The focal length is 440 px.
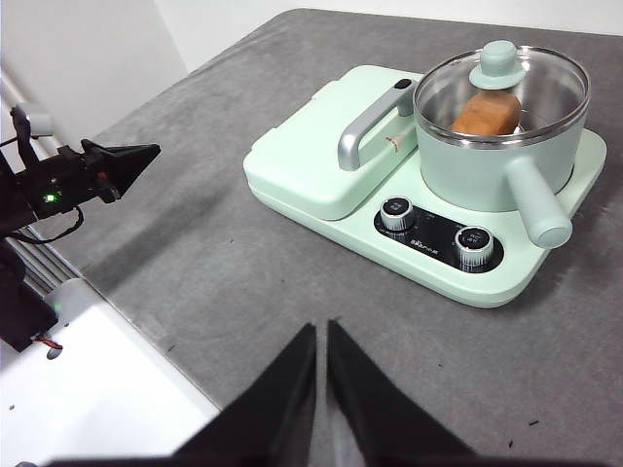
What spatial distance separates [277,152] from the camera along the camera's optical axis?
1.761 feet

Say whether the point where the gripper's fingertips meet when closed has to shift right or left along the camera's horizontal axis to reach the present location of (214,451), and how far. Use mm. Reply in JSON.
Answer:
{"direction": "left", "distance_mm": 17}

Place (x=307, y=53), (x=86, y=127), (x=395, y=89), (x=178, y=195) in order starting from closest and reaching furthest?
(x=395, y=89)
(x=178, y=195)
(x=307, y=53)
(x=86, y=127)

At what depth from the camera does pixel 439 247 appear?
1.383 feet

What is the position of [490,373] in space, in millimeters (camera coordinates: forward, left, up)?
(388, -150, -124)

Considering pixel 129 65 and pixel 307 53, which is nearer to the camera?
pixel 307 53

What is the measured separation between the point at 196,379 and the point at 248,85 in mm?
609

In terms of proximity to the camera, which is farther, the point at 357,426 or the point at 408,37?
the point at 408,37

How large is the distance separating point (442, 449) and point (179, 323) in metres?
0.481

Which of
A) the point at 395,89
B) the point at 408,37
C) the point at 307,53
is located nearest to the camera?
the point at 395,89

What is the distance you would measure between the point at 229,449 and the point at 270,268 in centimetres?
46.7

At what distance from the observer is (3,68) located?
1.229 meters

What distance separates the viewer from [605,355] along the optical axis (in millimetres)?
374

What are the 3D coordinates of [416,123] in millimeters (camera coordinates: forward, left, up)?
(438, -96, 109)

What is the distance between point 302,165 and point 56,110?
1.217 m

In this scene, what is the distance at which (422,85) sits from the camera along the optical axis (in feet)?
1.486

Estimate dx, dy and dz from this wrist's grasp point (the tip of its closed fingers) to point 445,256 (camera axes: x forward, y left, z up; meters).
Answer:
(0.290, -0.117, 0.007)

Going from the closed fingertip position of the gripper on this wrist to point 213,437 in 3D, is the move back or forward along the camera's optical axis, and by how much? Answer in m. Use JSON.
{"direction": "back", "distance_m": 0.052}

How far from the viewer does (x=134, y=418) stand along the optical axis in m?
0.441

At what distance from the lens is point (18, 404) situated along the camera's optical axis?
48.4cm

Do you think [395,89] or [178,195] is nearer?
[395,89]

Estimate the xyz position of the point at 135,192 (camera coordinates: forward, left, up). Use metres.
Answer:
(0.709, 0.295, 0.065)

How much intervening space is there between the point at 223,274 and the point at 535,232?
354 mm

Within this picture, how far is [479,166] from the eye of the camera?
15.83 inches

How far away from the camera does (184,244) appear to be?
1.962 ft

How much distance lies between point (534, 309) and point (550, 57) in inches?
9.71

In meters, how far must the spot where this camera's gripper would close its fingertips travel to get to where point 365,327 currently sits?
0.334
